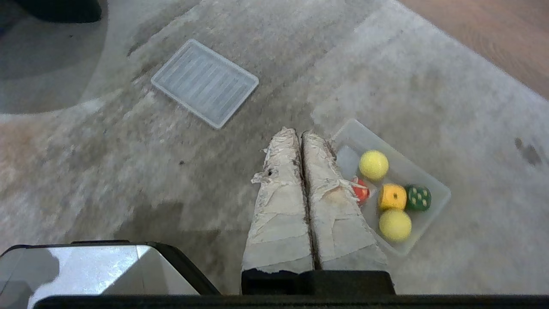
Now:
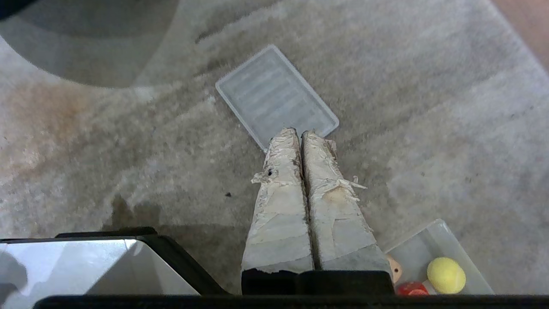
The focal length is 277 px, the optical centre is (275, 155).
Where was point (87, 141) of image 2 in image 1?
[45, 158]
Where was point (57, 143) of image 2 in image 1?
[16, 168]
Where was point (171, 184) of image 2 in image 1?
[129, 170]
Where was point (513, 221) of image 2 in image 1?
[415, 113]
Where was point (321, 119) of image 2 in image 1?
[245, 82]
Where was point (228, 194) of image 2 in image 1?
[181, 162]
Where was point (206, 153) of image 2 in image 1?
[155, 136]
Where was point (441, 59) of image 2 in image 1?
[326, 16]
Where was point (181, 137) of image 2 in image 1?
[131, 130]
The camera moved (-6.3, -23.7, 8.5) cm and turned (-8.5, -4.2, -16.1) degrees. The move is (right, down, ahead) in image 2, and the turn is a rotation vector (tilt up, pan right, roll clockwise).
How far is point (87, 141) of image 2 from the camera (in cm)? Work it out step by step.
In image 1: (45, 158)
Lens distortion: small
Without the rotation = (45, 158) rotated by (8.5, 4.2, 16.1) degrees = (85, 59)
Parallax in y = 59 − 141 = -82 px
Pixels from centre = 59 − 155 = -96 px
Depth = (focal length × move down − pixels from centre × move ahead) ÷ parallax = (277 × (-23.7) − (-96) × 8.5) ÷ (-82) = (-6564.9 − (-816)) ÷ (-82) = -5748.9 ÷ (-82) = 70.1 cm
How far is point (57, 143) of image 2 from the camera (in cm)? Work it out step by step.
In image 1: (16, 168)
Lens distortion: small
Without the rotation = (16, 168) rotated by (8.5, 4.2, 16.1) degrees = (58, 61)
Parallax in y = 61 − 143 = -82 px
Pixels from centre = 61 − 155 = -94 px
Depth = (focal length × move down − pixels from centre × move ahead) ÷ parallax = (277 × (-23.7) − (-94) × 8.5) ÷ (-82) = (-6564.9 − (-799)) ÷ (-82) = -5765.9 ÷ (-82) = 70.3 cm
